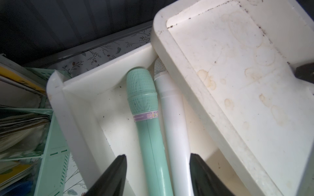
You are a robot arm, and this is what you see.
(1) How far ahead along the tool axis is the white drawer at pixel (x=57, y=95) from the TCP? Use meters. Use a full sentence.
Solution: The along-axis distance from the fingertips to the white drawer at pixel (x=57, y=95) works out to 0.041 meters.
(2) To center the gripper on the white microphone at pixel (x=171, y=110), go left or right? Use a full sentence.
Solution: The white microphone at pixel (x=171, y=110) lies to the gripper's right.
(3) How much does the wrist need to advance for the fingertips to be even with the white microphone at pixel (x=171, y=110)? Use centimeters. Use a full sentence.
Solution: Counting only the direction the gripper points, the white microphone at pixel (x=171, y=110) is ahead of the jaw tips by 6.4 centimeters.
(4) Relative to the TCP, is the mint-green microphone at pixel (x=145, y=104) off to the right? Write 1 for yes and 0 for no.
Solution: 0
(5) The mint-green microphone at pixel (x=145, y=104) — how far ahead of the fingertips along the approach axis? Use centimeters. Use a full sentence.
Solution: In the gripper's forward direction, the gap from the tips to the mint-green microphone at pixel (x=145, y=104) measures 6.0 centimeters.
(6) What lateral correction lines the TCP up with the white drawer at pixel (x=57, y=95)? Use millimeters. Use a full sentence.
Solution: Lining my fingers up with the white drawer at pixel (x=57, y=95) takes a sideways move of 104 millimeters to the left.
